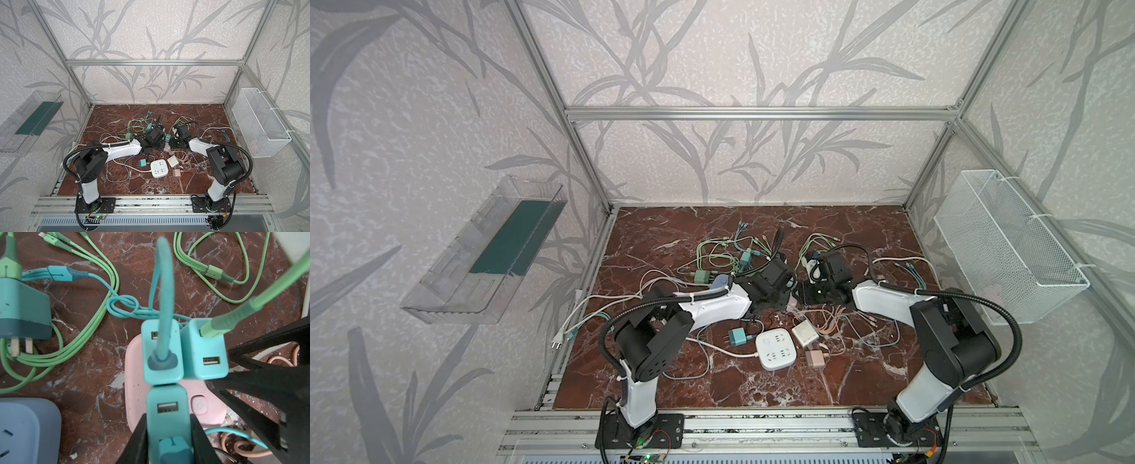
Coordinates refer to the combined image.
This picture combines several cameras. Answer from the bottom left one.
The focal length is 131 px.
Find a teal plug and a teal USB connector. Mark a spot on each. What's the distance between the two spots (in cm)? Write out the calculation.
Teal plug: pixel (178, 399), depth: about 7.8 cm
Teal USB connector: pixel (173, 449), depth: about 6.5 cm
Gap across the image: about 1.9 cm
Depth gap = 7.8 - 6.5 = 1.3 cm
Total distance = sqrt(gap across the image^2 + depth gap^2) = sqrt(1.9^2 + 1.3^2) = 2.3 cm
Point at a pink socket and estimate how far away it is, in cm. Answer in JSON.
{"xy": [134, 392], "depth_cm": 11.8}
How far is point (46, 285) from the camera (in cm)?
15.8
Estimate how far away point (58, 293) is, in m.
0.158
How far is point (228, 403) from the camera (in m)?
0.112
